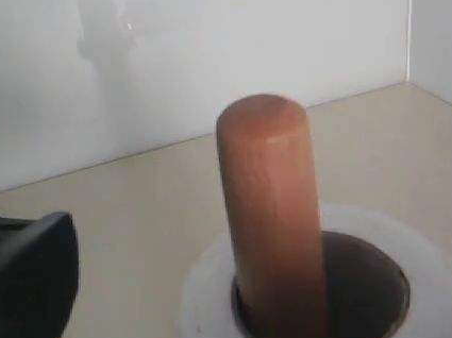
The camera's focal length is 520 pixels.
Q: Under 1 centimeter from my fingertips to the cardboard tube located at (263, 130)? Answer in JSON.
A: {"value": false}
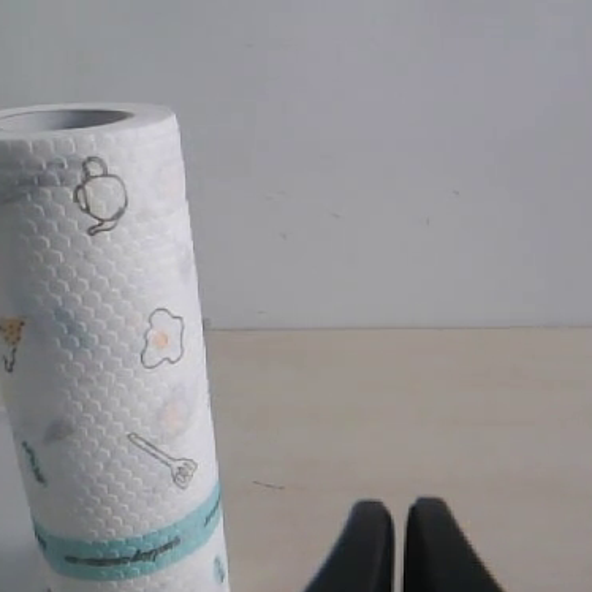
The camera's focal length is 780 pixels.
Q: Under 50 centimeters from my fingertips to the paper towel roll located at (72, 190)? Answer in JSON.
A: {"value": true}
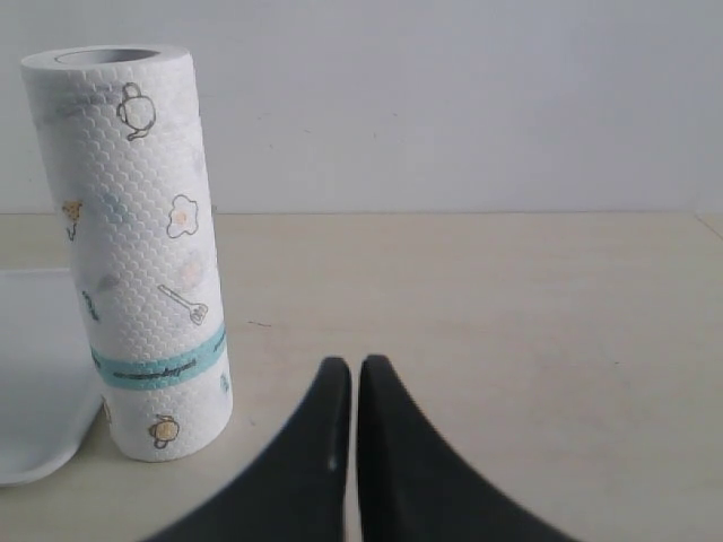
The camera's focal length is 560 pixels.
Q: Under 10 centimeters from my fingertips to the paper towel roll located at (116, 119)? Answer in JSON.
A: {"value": false}
